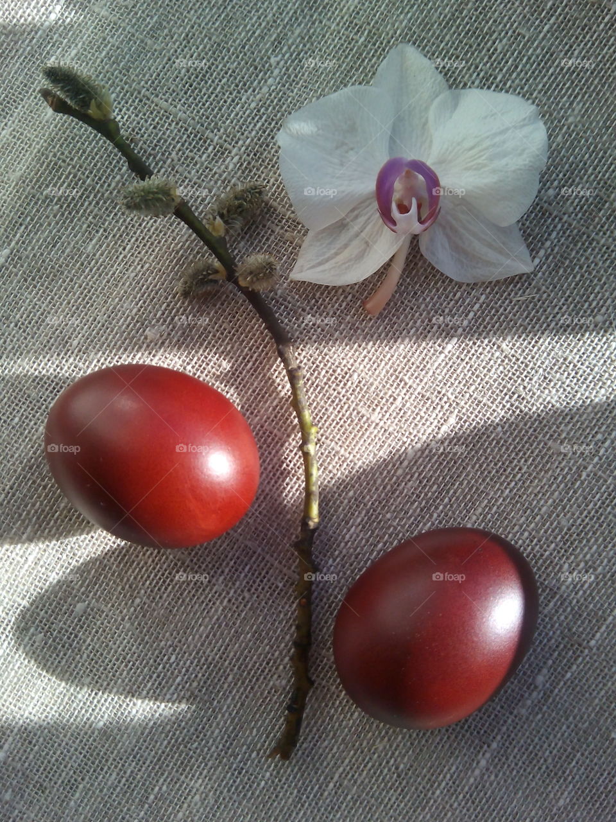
The white orchid flower at (x=410, y=176) width? Use millimetres. Don't use digits.

Seventy-three millimetres

What's the physical length of the fuzzy catkin bud at (x=79, y=90)? Use millimetres. Don't use digits.

Twenty-one millimetres

How broad is the orchid petal at (x=333, y=153)? Use millimetres. Don't use digits.

Thirty millimetres

Would you mind estimating how wide the purple orchid center at (x=407, y=196) is? Use millimetres. Don't use digits.

Eighteen millimetres

Across, is the dark red egg at (x=152, y=454) bigger than 20 millimetres? Answer yes or no.

Yes

Can u tell how long the green stem segment at (x=298, y=404) is
Use millimetres. Don't use digits.

One hundred eighty-three millimetres

